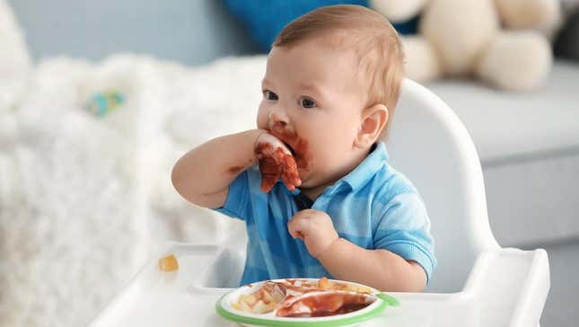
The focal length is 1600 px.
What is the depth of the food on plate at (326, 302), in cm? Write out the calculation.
Edge pixels: (278, 306), (375, 300)
Physical size ≈ 8.7 cm
Apparent size = √((375 − 278)² + (306 − 300)²) = 97 px
Distance from the camera = focal length × physical size ÷ apparent size = 1600 × 8.7 ÷ 97 = 143.5 cm
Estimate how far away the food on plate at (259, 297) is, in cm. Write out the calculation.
Edge pixels: (237, 310), (283, 284)
Physical size ≈ 4.8 cm
Apparent size = √((283 − 237)² + (310 − 284)²) = 53 px
Distance from the camera = focal length × physical size ÷ apparent size = 1600 × 4.8 ÷ 53 = 144.9 cm
